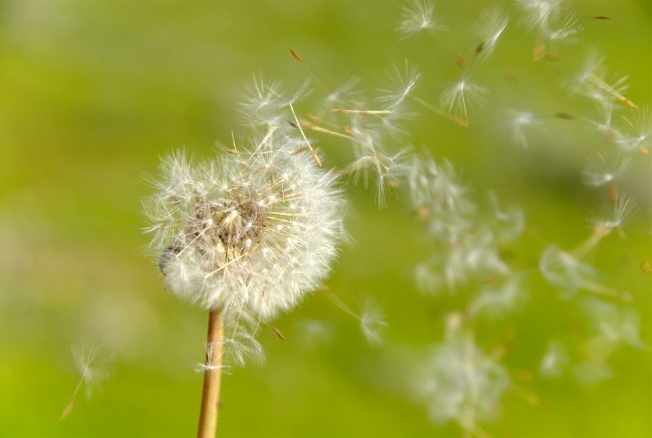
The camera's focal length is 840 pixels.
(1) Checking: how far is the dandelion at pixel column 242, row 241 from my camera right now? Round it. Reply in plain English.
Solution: 18 cm, roughly.
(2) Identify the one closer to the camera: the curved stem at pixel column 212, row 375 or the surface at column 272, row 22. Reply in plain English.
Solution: The curved stem at pixel column 212, row 375 is closest.
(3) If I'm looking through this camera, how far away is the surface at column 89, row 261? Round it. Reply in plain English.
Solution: The depth is 27 cm.
